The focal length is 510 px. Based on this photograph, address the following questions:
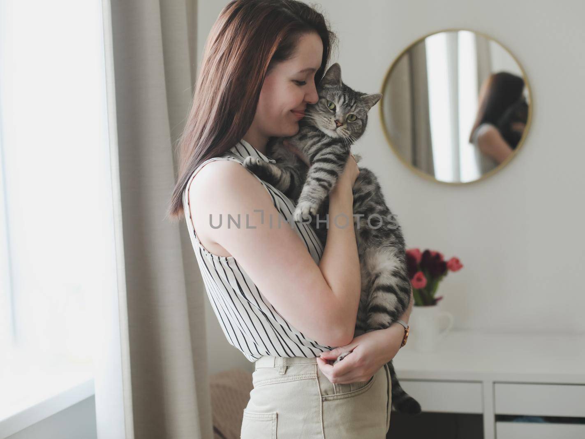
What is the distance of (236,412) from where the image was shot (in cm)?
206

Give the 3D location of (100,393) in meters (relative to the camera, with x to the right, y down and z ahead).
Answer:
(-0.55, 0.50, 1.48)

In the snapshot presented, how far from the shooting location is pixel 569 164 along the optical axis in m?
2.31

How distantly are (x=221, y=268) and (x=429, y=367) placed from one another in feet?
4.25

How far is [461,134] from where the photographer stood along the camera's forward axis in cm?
240

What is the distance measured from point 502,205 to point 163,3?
67.5 inches

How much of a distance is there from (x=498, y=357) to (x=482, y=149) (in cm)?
95

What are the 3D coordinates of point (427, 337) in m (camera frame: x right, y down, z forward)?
(0.57, 0.50, 2.16)

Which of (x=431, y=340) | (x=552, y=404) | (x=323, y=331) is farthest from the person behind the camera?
(x=431, y=340)

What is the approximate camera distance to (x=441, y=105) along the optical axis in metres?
2.42

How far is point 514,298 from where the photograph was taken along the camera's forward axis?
2409 millimetres

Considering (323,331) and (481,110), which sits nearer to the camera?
(323,331)

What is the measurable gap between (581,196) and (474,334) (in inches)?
31.5

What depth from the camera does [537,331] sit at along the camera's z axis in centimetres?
239

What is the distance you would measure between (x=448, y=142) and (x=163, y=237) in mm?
1464

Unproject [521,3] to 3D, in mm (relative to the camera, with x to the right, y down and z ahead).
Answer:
(1048, -987, 2321)

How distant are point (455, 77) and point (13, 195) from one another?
1914 mm

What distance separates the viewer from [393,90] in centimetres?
248

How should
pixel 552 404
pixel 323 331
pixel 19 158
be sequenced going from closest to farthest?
pixel 323 331, pixel 19 158, pixel 552 404

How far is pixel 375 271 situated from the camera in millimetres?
1197

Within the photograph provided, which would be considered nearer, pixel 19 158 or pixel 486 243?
pixel 19 158

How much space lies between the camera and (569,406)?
1809mm

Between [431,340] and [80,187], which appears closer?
[80,187]
